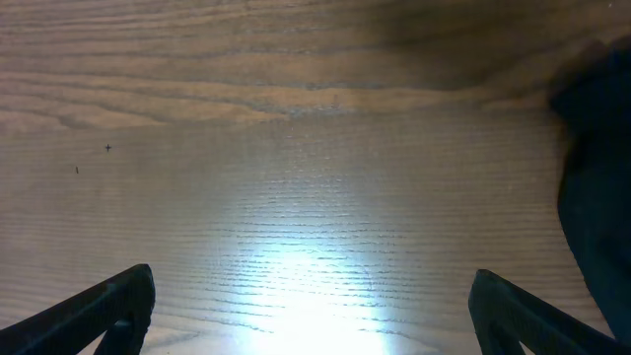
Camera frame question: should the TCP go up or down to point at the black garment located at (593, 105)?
up
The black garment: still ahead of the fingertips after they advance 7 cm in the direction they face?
yep
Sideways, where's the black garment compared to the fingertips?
16.8 cm right
